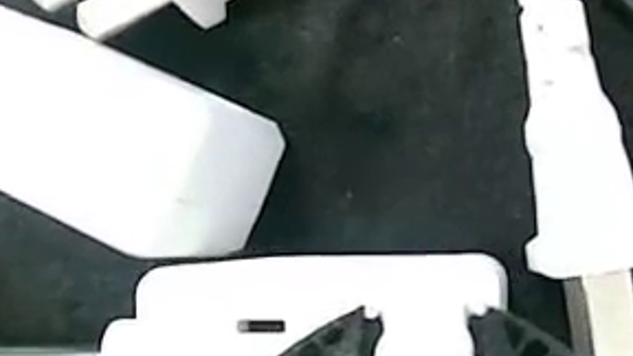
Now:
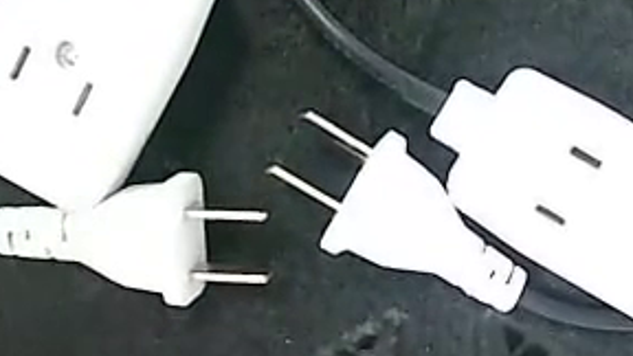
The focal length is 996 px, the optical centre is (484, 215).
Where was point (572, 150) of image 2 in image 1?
out of view
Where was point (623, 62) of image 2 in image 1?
out of view
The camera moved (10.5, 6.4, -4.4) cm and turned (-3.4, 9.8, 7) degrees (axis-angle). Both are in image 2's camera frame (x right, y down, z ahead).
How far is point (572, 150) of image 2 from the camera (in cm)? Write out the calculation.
Match in image 1: out of view, so can't triangulate
Estimated depth ~ 17.6 cm
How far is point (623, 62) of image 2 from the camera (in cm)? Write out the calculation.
Match in image 1: out of view, so can't triangulate
Estimated depth ~ 18.9 cm
